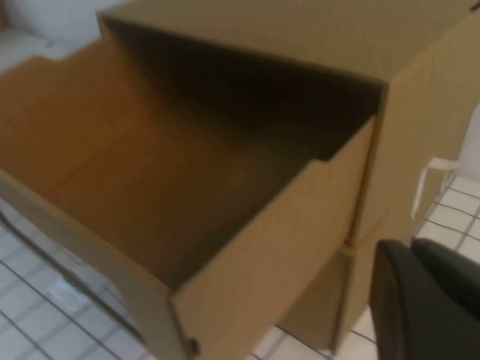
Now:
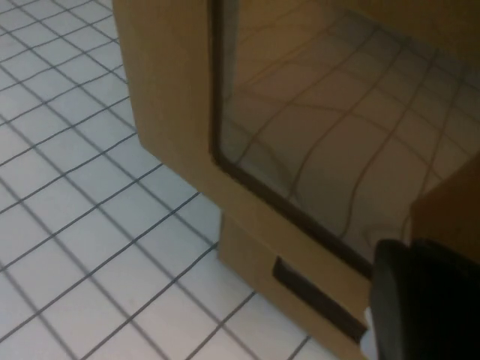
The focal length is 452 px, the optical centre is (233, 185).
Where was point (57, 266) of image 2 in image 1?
[39, 264]
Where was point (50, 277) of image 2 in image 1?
[35, 270]
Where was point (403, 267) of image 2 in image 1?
on the gripper
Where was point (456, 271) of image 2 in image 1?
on the gripper
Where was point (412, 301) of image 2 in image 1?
on the gripper
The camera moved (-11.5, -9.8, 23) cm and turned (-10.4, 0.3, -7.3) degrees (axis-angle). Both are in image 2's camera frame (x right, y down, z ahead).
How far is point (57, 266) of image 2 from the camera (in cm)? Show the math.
Match in image 1: (39, 264)
Lens distortion: small
With the camera's turn undone = (39, 264) rotated by (10.4, -0.3, 7.3) degrees = (35, 156)
Parallax in y = 156 - 266 = -110 px
Pixels from centre = 156 - 185 = -29 px
Depth = (focal length * move down - pixels from centre * move ahead) / parallax = (452 * (-9.8) - (-29) * 23) / (-110) = (-4429.6 - (-667)) / (-110) = -3762.6 / (-110) = 34.2 cm
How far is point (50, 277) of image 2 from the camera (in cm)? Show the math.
Match in image 1: (35, 270)
Lens distortion: small
With the camera's turn undone = (35, 270) rotated by (10.4, -0.3, 7.3) degrees = (31, 162)
Parallax in y = 162 - 277 = -115 px
Pixels from centre = 162 - 185 = -23 px
Depth = (focal length * move down - pixels from centre * move ahead) / parallax = (452 * (-9.8) - (-23) * 23) / (-115) = (-4429.6 - (-529)) / (-115) = -3900.6 / (-115) = 33.9 cm
